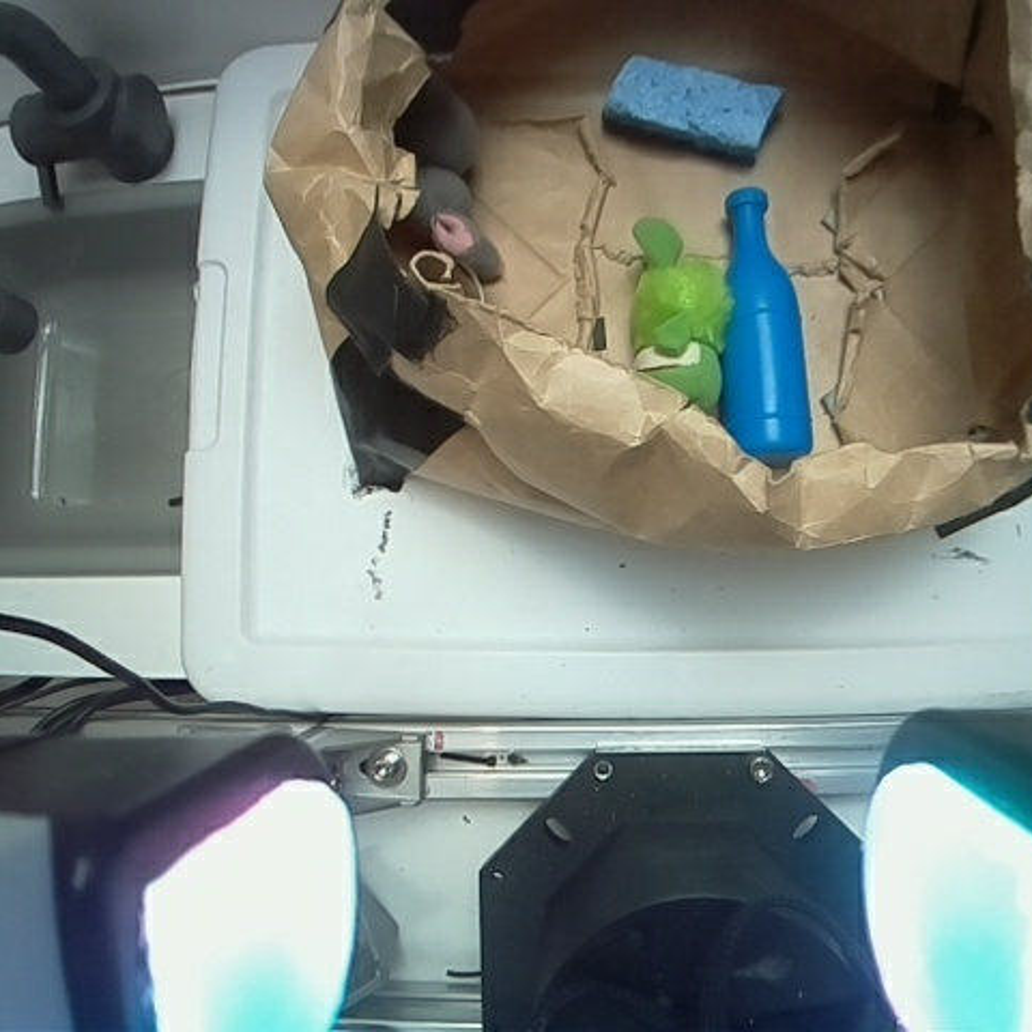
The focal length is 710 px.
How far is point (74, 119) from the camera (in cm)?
27.0
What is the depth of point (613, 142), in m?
0.30
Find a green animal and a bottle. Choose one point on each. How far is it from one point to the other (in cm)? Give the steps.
Green animal: at (680, 314), depth ≈ 25.6 cm
Bottle: at (766, 327), depth ≈ 26.8 cm
Difference across the image ≈ 3.4 cm
Depth difference = 26.8 - 25.6 = 1.2 cm
Distance = √(difference across the image² + depth difference²) = √(3.4² + 1.2²) = 3.6 cm
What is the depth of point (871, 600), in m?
0.28
